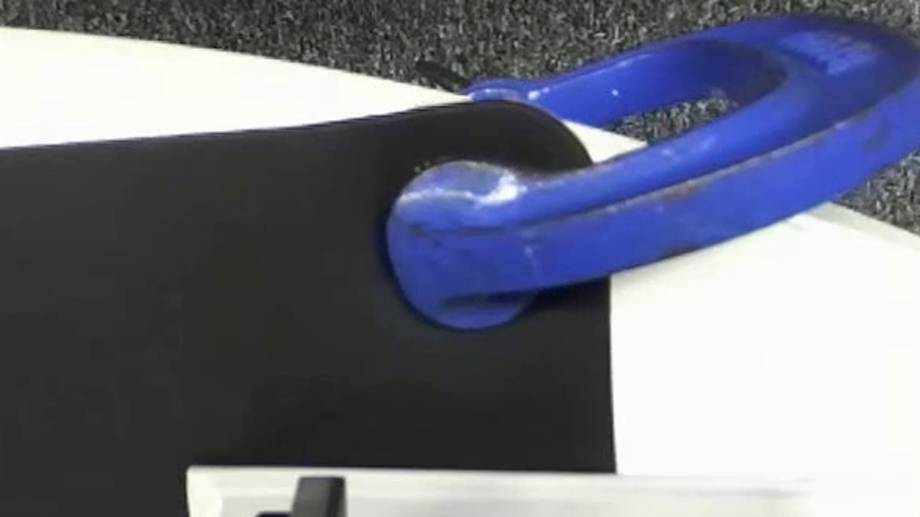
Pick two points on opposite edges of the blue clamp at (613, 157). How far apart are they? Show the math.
Actual size ~ 9.3 cm
Edge pixels: (386, 241), (918, 45)
Apparent size = sqrt((918 - 386)**2 + (241 - 45)**2) = 567 px
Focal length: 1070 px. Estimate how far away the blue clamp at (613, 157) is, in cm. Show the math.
Depth = focal length * actual size / apparent size = 1070 * 9.3 / 567 = 17.6 cm
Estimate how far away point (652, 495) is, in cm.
19.7
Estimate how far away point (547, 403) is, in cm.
19.5
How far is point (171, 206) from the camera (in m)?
0.184
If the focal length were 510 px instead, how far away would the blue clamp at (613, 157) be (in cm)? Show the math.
Depth = focal length * actual size / apparent size = 510 * 9.3 / 567 = 8.4 cm
